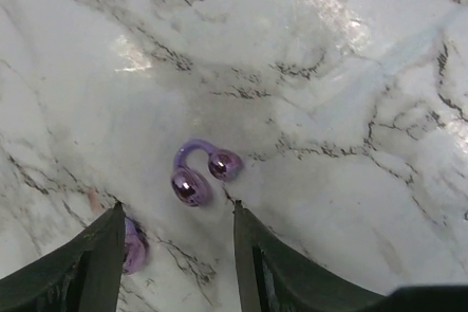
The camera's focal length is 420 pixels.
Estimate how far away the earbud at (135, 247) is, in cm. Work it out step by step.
Real size ≈ 2.1 cm
Opposite edges: (134, 272), (136, 227)
Apparent size = sqrt((136 - 134)^2 + (272 - 227)^2) = 45 px
Distance = focal length * real size / apparent size = 420 * 2.1 / 45 = 19.6 cm
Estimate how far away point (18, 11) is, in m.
0.206
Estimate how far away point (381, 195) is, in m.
0.160
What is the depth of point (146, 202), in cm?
19.7
